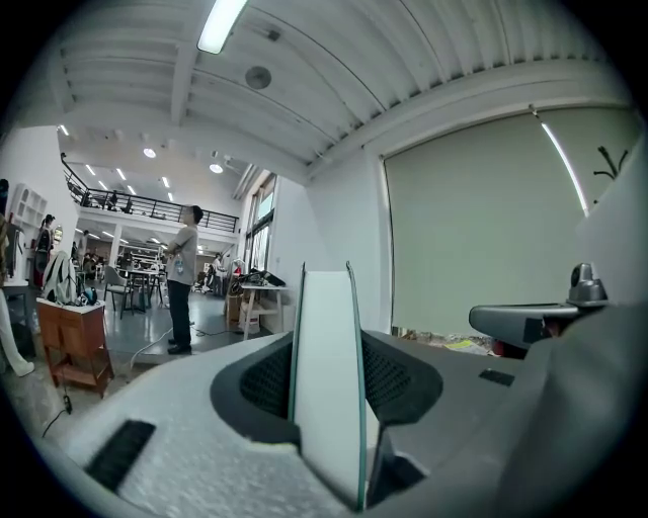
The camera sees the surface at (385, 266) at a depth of 50.7 in.
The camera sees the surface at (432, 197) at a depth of 44.7 in.
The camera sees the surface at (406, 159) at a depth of 52.4 in.
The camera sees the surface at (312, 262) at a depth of 77.2 in.
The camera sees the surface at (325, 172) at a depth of 79.0 in.
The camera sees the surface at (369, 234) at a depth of 53.9 in.
